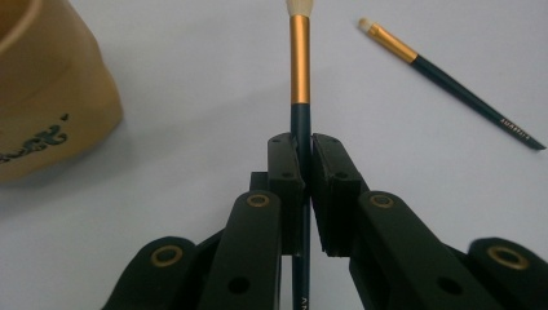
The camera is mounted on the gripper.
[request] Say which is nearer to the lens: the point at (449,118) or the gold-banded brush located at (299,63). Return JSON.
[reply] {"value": "gold-banded brush located at (299,63)"}
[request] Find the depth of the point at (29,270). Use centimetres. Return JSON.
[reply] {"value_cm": 12.5}
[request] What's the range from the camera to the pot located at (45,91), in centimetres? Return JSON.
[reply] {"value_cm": 8.9}
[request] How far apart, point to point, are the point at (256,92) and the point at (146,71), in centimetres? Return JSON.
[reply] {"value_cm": 6.1}
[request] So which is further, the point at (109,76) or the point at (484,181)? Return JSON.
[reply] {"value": "point at (484,181)"}
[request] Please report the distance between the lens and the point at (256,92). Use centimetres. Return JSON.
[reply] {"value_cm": 16.3}
